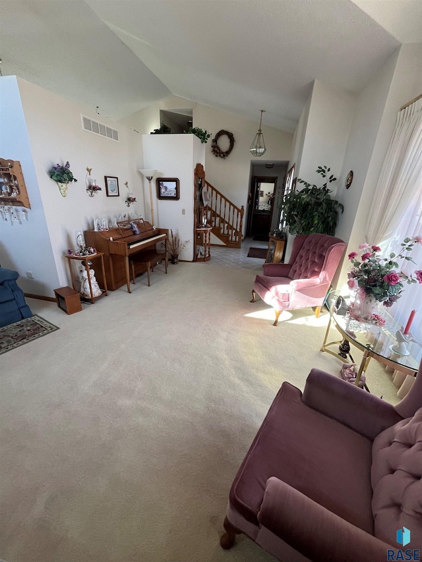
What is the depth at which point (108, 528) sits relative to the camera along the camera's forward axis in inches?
44.3

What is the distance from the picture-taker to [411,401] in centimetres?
106

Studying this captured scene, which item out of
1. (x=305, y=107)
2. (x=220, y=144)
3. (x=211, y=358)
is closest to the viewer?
(x=211, y=358)

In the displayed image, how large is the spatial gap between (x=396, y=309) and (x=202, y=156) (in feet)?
16.1

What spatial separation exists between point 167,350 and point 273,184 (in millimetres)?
8005

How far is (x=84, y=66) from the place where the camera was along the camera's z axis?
3.97 meters

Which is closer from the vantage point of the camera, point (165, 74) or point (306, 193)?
point (306, 193)

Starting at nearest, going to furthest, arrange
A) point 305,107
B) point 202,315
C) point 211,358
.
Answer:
point 211,358, point 202,315, point 305,107

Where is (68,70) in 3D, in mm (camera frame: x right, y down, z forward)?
(-2468, -3653, 4000)

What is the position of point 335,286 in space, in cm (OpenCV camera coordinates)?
(177, 8, 326)

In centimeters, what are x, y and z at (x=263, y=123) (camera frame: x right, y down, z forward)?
(143, -431, 629)

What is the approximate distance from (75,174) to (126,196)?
121 cm

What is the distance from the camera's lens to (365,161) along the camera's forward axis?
2676 mm

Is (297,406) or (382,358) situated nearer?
(297,406)

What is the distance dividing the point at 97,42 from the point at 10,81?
1.92 metres

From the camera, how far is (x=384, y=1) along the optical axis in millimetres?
1758

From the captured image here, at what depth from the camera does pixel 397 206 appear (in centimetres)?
218

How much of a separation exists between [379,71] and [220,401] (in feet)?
12.5

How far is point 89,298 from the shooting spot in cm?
327

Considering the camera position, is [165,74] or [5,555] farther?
[165,74]

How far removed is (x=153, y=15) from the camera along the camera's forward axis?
2639 mm

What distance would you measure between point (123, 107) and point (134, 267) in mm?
4818

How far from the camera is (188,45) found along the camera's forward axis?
303cm
